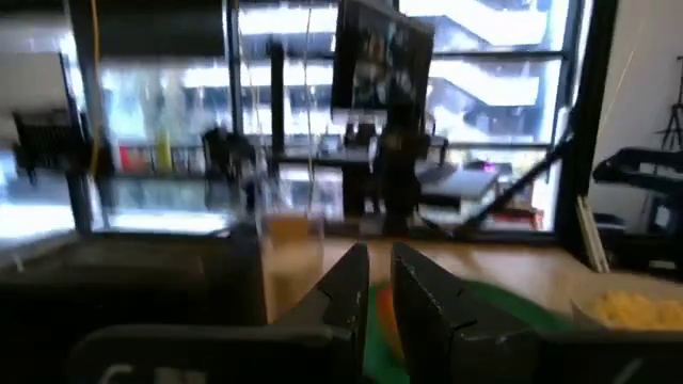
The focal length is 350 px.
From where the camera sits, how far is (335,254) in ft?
2.281

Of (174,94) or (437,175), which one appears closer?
(437,175)

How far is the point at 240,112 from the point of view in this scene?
3566 mm

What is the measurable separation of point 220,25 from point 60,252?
3690 mm

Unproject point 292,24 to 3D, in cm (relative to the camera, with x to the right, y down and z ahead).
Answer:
(-50.3, -166.5, 333.5)

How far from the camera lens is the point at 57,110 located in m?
2.024

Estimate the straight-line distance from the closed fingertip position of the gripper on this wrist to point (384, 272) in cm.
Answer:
51.9

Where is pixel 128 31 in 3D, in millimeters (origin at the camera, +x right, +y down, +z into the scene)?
(-2198, -1668, 3472)

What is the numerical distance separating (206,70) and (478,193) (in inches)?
131.70

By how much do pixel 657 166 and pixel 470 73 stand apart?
118.62 inches

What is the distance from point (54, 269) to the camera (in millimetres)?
255

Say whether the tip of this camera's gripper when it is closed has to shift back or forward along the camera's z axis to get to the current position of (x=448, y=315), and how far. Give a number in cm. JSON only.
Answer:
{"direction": "back", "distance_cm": 4.8}

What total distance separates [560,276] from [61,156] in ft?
8.480

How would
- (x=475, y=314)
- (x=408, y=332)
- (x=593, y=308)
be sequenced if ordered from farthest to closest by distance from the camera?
(x=593, y=308), (x=408, y=332), (x=475, y=314)

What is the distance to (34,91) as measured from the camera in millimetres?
3313

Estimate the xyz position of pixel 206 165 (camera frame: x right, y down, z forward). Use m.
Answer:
(-0.949, -0.203, 2.363)

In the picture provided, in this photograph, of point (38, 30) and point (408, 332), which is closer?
point (408, 332)

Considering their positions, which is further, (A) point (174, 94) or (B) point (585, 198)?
(A) point (174, 94)

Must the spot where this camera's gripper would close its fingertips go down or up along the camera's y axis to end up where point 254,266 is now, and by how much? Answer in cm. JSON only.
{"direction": "down", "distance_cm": 4.0}

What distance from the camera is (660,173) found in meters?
0.639

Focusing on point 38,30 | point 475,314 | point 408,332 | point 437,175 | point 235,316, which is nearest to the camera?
point 475,314

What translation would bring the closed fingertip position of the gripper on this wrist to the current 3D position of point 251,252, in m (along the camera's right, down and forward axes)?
(-0.091, 0.030, 0.190)

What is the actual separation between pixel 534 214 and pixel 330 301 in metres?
0.852

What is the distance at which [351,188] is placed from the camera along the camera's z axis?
1097mm

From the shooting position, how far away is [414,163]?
1.953ft

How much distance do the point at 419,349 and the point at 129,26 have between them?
14.418 ft

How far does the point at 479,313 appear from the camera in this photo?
0.205 ft
